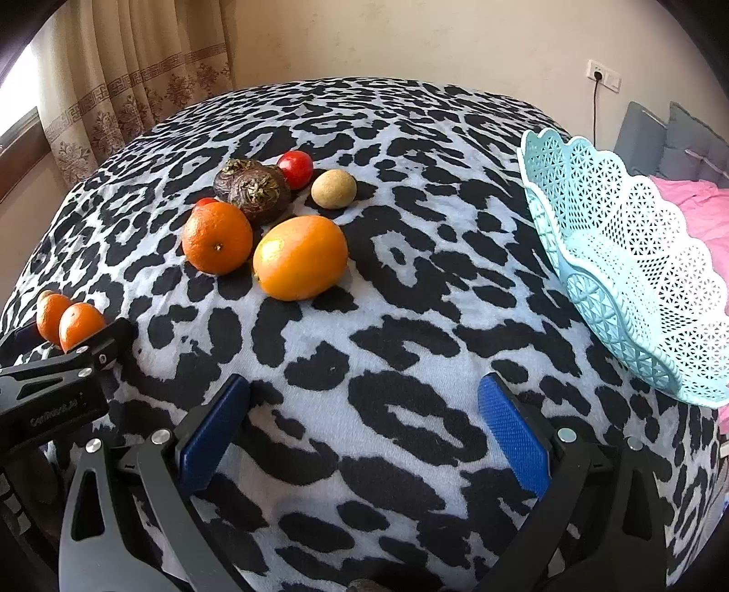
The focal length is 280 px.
Question: Depth to the spot at column 459, row 198, please. (in centimetres) Number only.
Answer: 17.6

Question: what is distance of the spot at column 470, row 191 to the camera
(in centimetres) Number only.
Answer: 18.1

Question: does the spot at column 438, row 190 sit further than 30 cm away from the lens
Answer: Nope.

Question: In this photo, does the spot at column 248, row 152 lie less than 10 cm from the point the shot was taken from?
Answer: Nope.

Question: does the spot at column 296, row 141 exceed 15 cm in distance from the camera
Answer: Yep.

Question: the spot at column 514, row 352 vs the spot at column 506, row 400, which is further away
Answer: spot at column 514, row 352

Question: How distant is the spot at column 514, row 352 from the spot at column 459, row 198 (centimetres)? Number only.
Answer: 11.3

